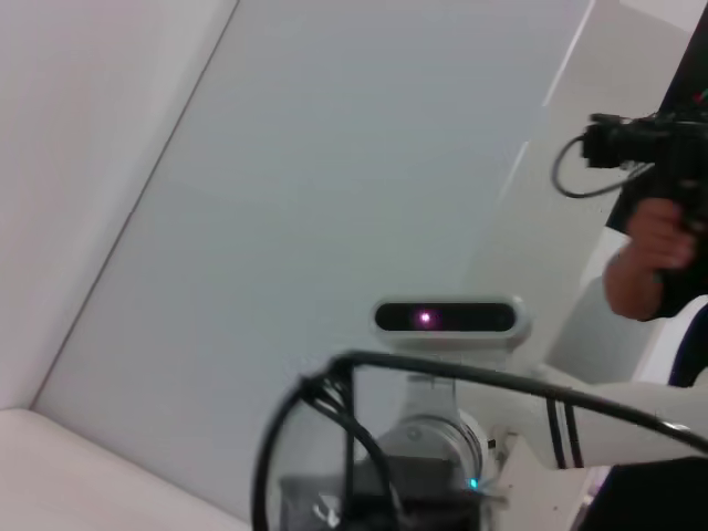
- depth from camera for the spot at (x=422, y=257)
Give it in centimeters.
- Approx. 77.8 cm
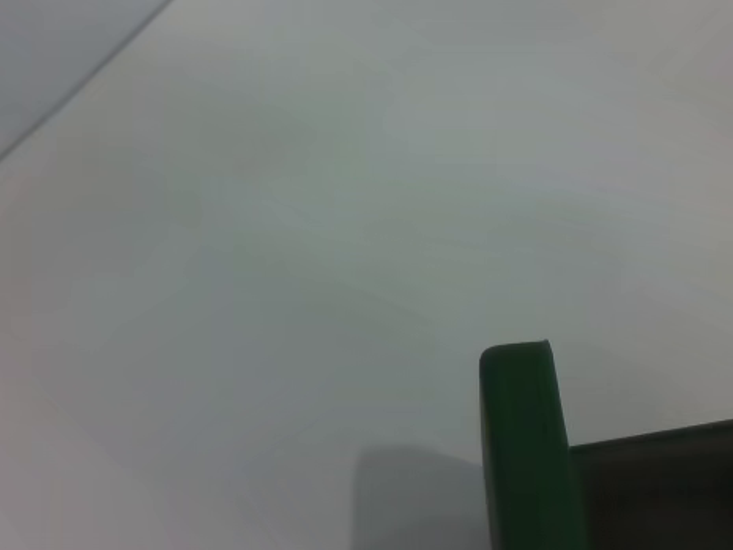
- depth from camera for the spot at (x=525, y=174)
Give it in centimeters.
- Approx. 34.7 cm
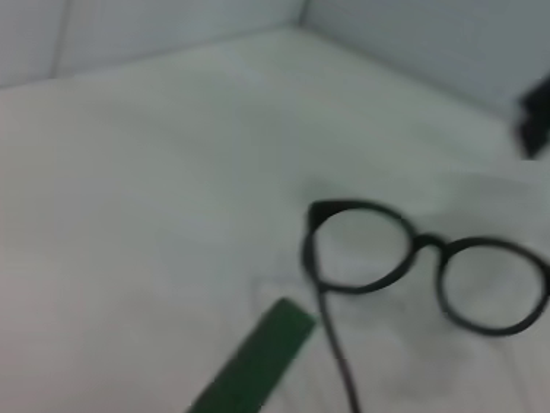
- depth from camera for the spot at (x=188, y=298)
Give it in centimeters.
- Approx. 44.1 cm
